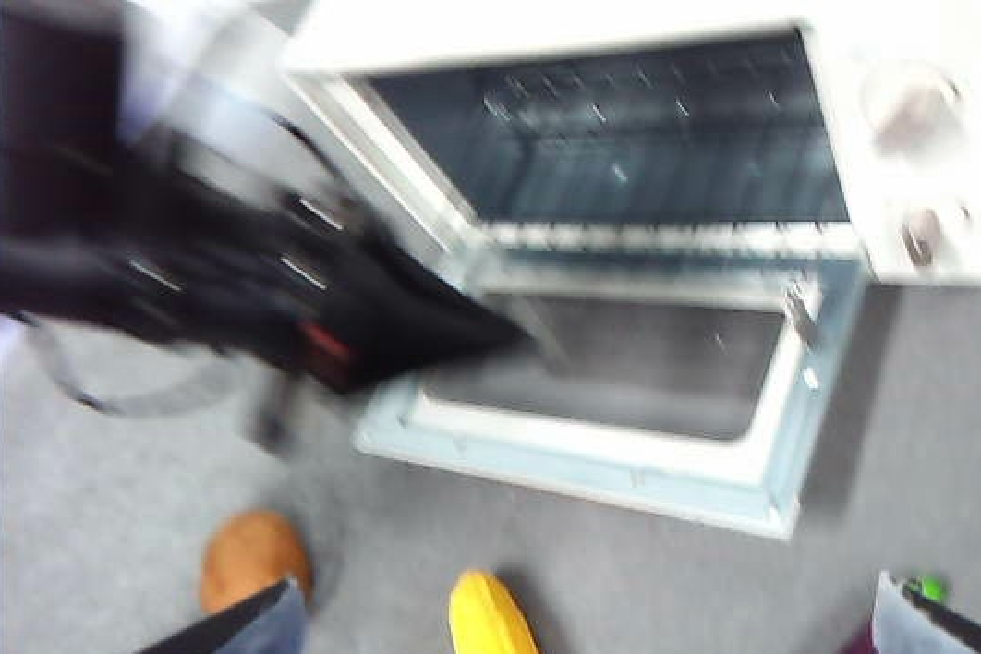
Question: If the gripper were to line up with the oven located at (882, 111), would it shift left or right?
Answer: right

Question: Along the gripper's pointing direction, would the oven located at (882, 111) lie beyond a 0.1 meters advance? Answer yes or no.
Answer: Yes.

